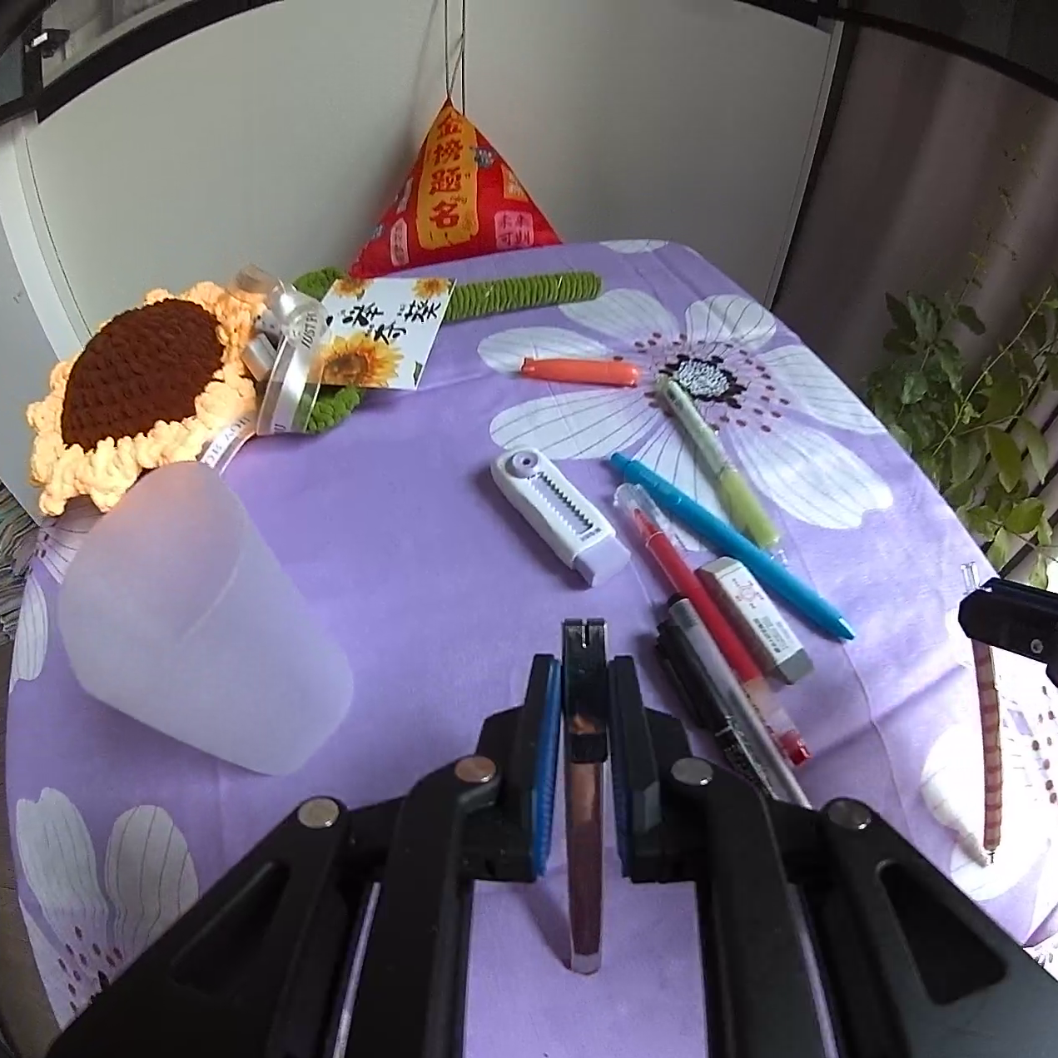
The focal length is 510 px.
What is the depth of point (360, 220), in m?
0.461
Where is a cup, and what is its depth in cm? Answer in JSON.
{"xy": [186, 625], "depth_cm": 9.1}
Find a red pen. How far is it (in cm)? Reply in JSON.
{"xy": [635, 505], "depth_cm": 23.3}
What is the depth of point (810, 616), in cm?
20.8
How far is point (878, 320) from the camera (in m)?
0.668
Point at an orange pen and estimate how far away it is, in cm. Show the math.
Position in the image: (617, 374)
Edges: (522, 366), (638, 375)
Span in pixels = sqrt((638 - 522)^2 + (375 - 366)^2) = 116 px
Real span ≈ 6.8 cm
Distance = focal length * real span / span in pixels = 510 * 6.8 / 116 = 29.9 cm
